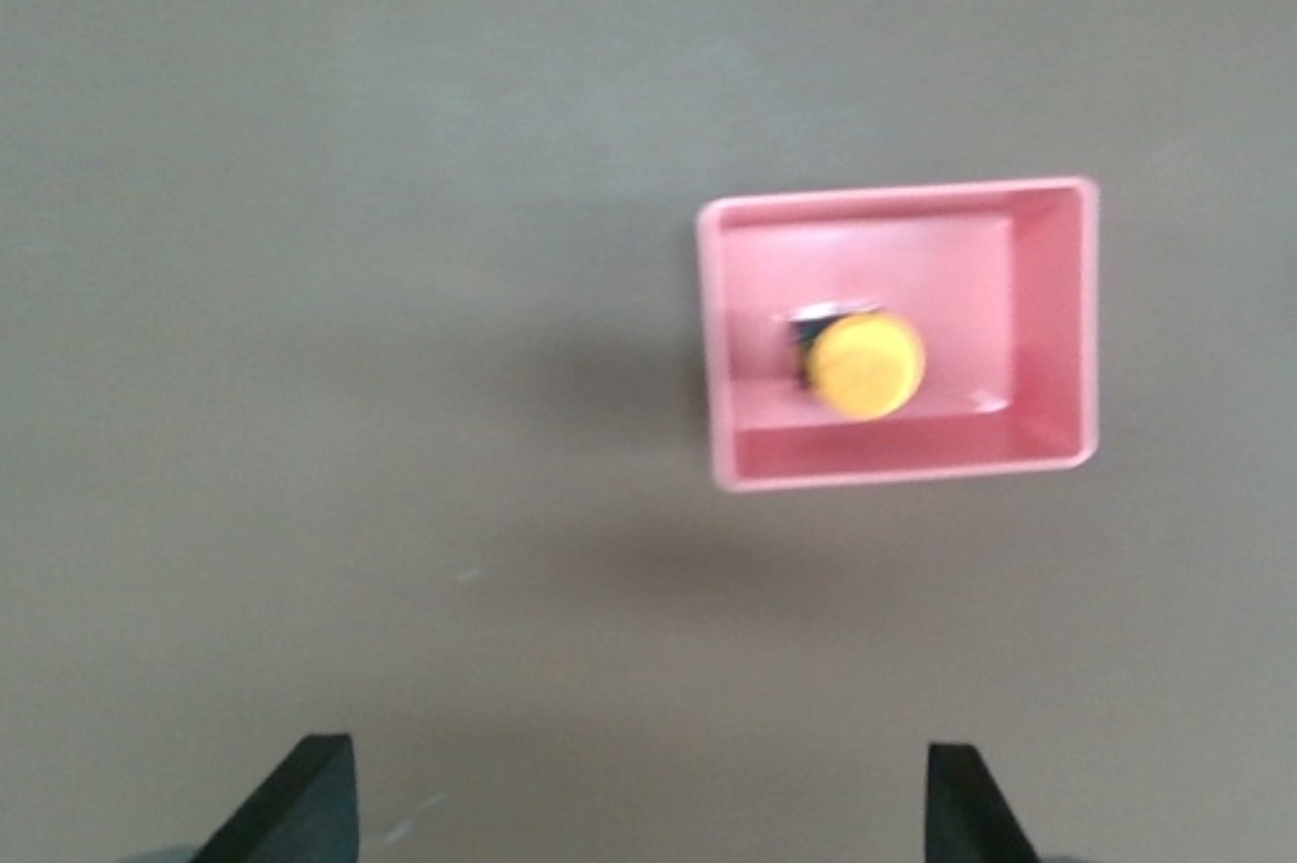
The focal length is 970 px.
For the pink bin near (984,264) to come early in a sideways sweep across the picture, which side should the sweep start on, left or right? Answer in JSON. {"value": "right"}
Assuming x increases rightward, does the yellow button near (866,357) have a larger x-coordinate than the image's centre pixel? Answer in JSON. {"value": "yes"}
